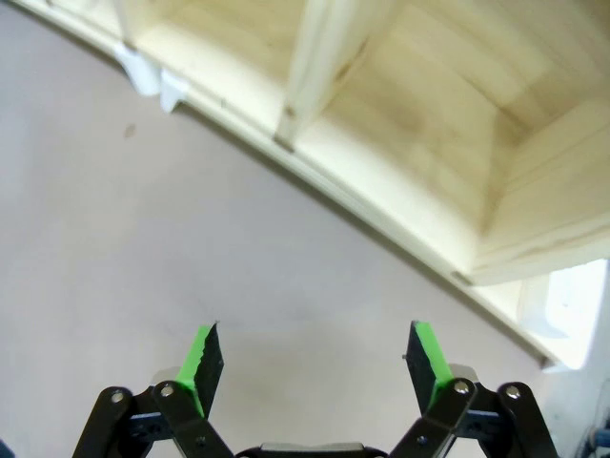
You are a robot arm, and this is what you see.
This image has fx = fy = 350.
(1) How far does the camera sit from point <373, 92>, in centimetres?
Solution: 28.9
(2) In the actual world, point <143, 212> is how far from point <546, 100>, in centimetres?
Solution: 40.1
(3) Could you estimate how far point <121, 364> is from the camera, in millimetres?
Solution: 263
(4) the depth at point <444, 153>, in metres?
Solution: 0.289
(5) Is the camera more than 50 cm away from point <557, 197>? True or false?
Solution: false
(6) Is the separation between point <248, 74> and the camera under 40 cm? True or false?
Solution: true
